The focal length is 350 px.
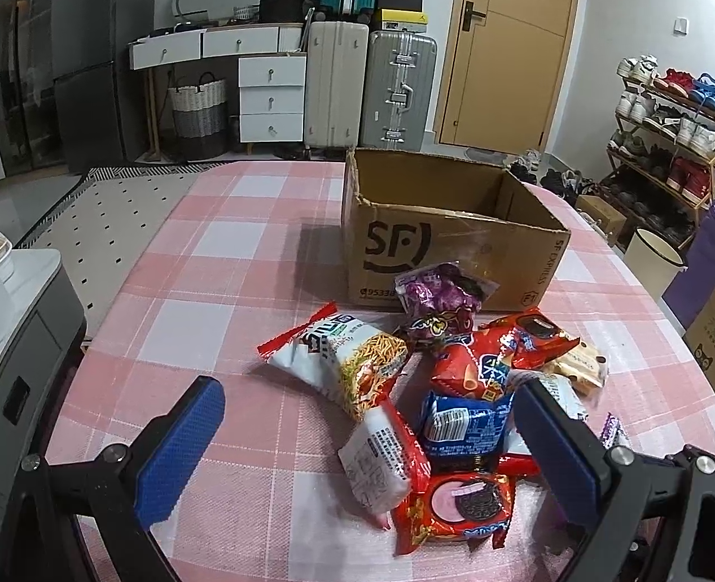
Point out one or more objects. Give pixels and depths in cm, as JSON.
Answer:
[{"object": "white packet", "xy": [378, 463], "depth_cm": 19.0}, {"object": "red cookie pack", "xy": [457, 508], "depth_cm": 18.9}, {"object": "pink checked tablecloth", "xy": [220, 287], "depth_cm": 38.7}, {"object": "open cardboard box", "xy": [435, 242], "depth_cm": 31.4}]

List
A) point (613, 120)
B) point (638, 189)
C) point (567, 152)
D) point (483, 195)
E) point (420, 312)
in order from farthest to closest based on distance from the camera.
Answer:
point (567, 152) > point (613, 120) > point (638, 189) > point (483, 195) > point (420, 312)

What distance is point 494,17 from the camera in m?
1.97

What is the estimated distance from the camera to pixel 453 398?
224 millimetres

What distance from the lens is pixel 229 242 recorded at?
0.46 metres

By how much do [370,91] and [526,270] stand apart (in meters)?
1.89

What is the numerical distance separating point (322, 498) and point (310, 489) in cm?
1.1

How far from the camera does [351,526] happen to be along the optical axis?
8.05 inches

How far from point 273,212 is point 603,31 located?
3110 mm

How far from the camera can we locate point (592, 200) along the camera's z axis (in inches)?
65.78

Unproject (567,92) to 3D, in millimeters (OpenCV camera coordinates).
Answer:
(1839, -1759, 2361)

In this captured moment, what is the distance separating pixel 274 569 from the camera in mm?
173

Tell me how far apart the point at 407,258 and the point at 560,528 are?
274mm

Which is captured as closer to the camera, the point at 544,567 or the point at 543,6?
the point at 544,567

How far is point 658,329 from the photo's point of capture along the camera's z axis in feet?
1.28

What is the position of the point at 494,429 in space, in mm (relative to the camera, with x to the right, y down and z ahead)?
(90, 92, 209)

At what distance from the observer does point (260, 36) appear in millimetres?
1558

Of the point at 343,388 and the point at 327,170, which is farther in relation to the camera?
the point at 327,170
